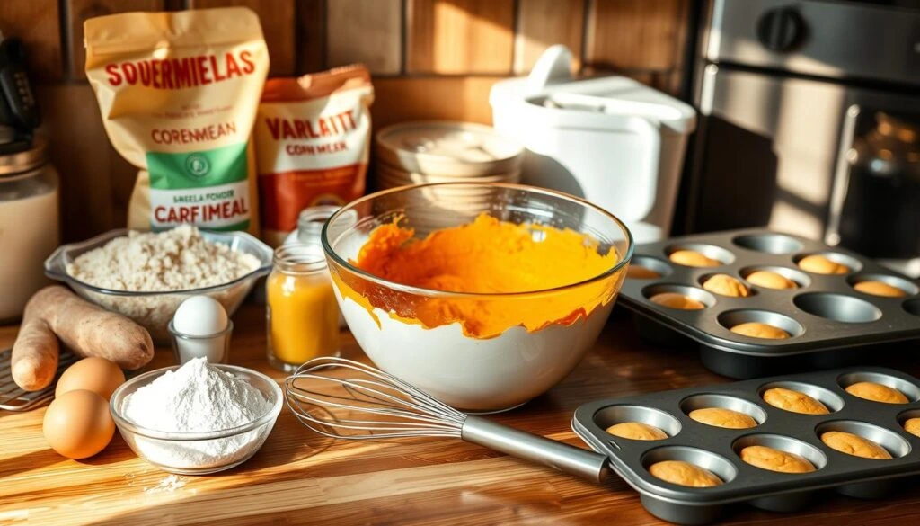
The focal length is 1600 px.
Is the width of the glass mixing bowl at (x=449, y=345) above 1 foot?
no

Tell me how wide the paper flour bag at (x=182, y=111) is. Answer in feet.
0.5 feet

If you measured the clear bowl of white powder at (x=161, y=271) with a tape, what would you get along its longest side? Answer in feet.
0.6 feet

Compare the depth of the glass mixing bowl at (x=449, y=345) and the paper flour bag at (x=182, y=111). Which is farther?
the paper flour bag

